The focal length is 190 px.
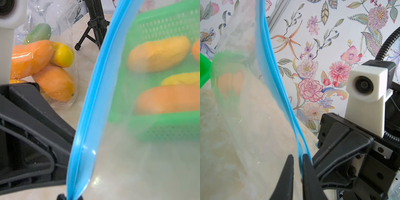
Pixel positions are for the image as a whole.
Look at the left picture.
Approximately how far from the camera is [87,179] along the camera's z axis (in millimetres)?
85

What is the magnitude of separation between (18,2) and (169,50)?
32.1cm

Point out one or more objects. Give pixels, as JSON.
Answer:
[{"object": "zip-top bag", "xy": [191, 172]}]

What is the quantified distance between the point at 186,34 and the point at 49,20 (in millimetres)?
288

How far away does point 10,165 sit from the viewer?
0.385 feet

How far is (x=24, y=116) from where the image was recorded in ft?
0.336

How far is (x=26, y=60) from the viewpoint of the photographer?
36.4 cm

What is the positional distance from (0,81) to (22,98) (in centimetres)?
2.9

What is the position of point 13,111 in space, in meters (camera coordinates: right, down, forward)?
(-0.050, 0.006, 0.103)

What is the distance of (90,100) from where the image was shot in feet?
0.263

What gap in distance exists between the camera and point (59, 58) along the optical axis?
401mm

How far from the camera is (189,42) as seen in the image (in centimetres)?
37.6

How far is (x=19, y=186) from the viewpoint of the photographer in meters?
0.112

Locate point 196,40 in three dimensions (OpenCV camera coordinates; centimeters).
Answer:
(17.0, -10.0, 37.0)
